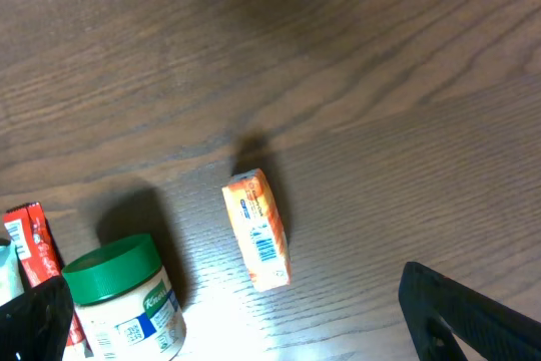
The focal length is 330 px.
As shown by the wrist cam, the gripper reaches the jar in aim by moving down.
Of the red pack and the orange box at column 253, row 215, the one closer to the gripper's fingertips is the orange box.
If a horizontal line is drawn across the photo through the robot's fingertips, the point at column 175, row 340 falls below it.
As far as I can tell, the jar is 209 mm from the camera.
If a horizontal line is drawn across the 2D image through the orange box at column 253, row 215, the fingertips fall below it.
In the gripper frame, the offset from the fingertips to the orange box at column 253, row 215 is 16 mm right, 35 mm down and 106 mm forward.
